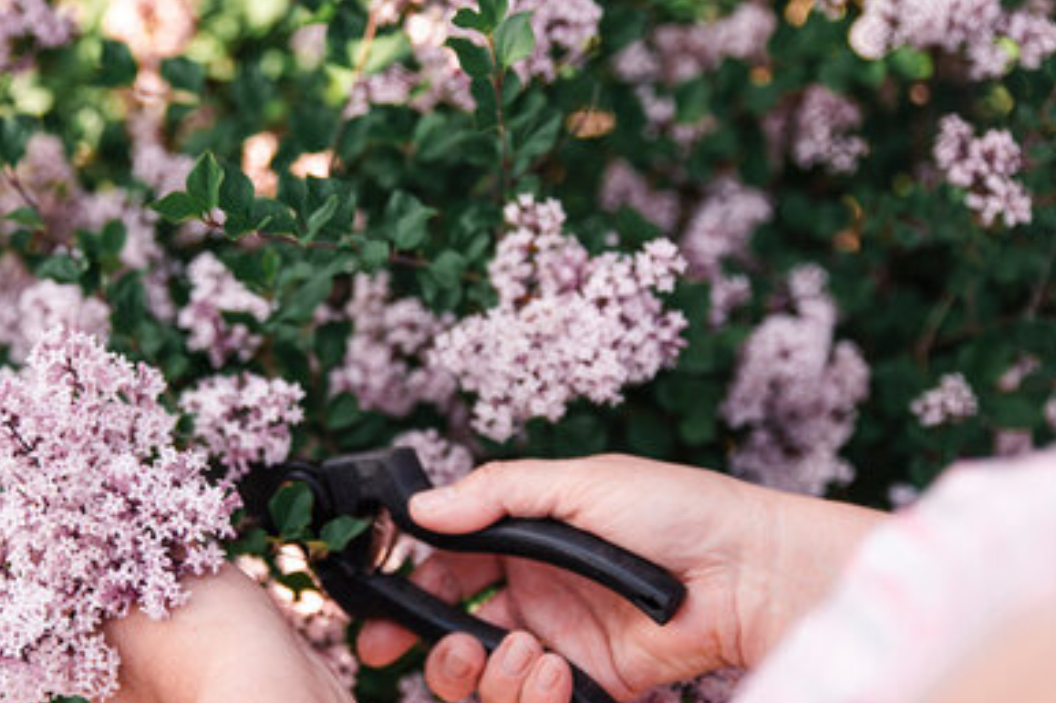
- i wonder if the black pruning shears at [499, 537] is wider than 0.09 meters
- nope
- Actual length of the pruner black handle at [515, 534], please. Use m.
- ~0.137 meters
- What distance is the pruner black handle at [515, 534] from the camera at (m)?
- ~0.561 meters
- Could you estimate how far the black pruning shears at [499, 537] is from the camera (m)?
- ~0.563 meters
